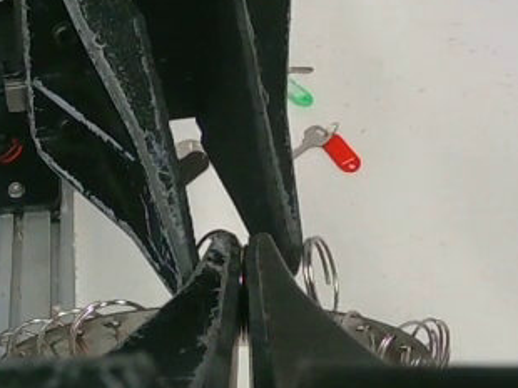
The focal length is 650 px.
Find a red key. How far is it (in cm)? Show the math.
Position in the image: (336, 148)
Edges: (330, 139), (356, 169)
Size in the image = √((356 − 330)² + (169 − 139)²) = 40 px
Physical size ≈ 3.9 cm
Depth = focal length × physical size ÷ size in the image = 650 × 3.9 ÷ 40 = 63.4 cm
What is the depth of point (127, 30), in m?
0.159
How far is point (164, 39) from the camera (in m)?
0.197
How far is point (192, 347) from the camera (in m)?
0.083
